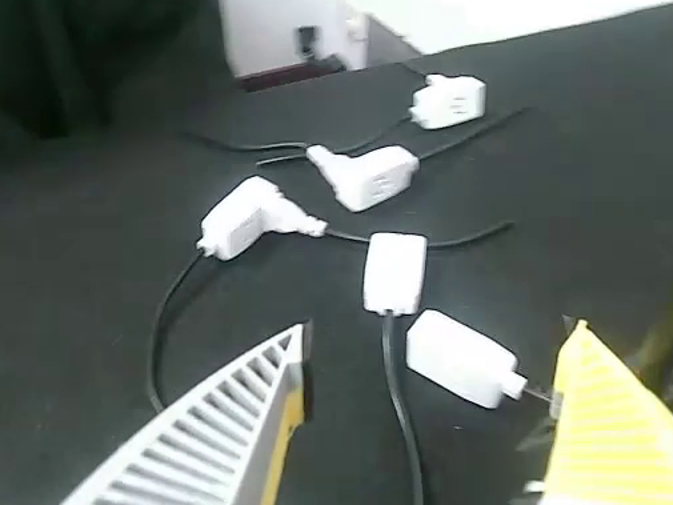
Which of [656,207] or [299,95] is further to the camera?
[299,95]

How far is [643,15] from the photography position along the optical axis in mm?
564

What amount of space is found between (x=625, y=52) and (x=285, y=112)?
301 millimetres

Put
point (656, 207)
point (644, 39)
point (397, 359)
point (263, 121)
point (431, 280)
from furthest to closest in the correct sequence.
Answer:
1. point (644, 39)
2. point (263, 121)
3. point (656, 207)
4. point (431, 280)
5. point (397, 359)

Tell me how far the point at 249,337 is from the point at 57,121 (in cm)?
29.1

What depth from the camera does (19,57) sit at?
1.491ft

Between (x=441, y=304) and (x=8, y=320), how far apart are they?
0.776ft

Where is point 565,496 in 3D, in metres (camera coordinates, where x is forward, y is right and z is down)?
(0.082, 0.031, 0.032)

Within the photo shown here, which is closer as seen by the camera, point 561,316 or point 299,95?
point 561,316

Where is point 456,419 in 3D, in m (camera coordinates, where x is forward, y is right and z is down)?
(0.288, 0.056, 0.078)

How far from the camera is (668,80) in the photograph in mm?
487

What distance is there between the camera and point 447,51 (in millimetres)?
526

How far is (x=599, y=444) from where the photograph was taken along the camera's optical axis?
89 millimetres

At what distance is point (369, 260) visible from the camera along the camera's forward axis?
13.19 inches

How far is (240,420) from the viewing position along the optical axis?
97 millimetres

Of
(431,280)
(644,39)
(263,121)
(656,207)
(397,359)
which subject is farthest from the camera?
(644,39)

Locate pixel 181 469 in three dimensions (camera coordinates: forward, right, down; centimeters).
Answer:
(8.7, -2.2, 3.0)

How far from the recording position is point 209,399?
10.2cm

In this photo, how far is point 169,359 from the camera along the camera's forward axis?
31.5cm

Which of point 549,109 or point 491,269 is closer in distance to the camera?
point 491,269

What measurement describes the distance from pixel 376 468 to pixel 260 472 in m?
0.19

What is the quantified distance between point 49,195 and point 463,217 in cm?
27.2

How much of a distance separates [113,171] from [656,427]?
1.302 ft
